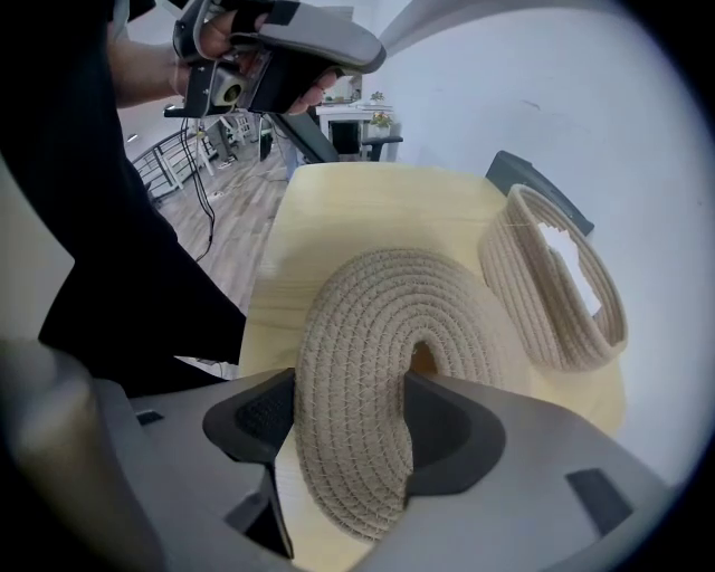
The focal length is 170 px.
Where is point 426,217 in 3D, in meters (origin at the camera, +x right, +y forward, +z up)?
(0.097, 0.218, 0.097)

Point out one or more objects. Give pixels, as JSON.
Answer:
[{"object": "round woven rope basket", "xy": [549, 308]}]

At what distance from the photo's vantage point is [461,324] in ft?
0.33

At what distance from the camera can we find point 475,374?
0.286 feet

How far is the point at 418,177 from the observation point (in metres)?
0.28

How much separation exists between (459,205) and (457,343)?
25.1cm

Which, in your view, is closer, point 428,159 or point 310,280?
point 310,280

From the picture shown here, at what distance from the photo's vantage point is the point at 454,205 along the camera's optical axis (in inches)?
9.49

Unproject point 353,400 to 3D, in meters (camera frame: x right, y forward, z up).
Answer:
(-0.002, 0.086, -0.065)

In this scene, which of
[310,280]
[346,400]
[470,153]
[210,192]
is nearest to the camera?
[346,400]

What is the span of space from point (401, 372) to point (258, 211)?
1.61 metres

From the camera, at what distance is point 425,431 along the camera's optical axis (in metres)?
0.06

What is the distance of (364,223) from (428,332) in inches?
6.00

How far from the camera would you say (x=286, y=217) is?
210 millimetres

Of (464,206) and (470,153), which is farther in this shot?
(470,153)

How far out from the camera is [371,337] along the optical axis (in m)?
0.10

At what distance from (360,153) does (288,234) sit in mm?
2365

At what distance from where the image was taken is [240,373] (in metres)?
0.12
